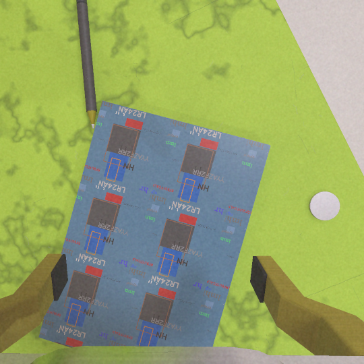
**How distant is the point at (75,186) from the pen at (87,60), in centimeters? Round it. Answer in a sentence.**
The direct distance between the pen at (87,60) and the point at (75,186) works out to 9cm.

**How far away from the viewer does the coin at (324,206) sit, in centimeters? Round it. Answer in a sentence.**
Relative to the camera, the coin at (324,206) sits at a depth of 21cm.

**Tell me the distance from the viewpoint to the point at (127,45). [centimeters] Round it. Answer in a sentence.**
The point at (127,45) appears at a camera distance of 21cm.

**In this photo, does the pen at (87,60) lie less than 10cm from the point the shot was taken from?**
No.

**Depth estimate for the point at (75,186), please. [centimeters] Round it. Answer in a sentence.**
The photo places the point at (75,186) at a depth of 21cm.

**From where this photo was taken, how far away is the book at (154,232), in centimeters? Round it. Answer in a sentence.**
The photo places the book at (154,232) at a depth of 20cm.

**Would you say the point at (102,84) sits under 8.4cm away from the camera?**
No.

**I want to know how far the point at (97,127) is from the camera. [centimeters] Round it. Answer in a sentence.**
The camera's distance to the point at (97,127) comes out to 20cm.

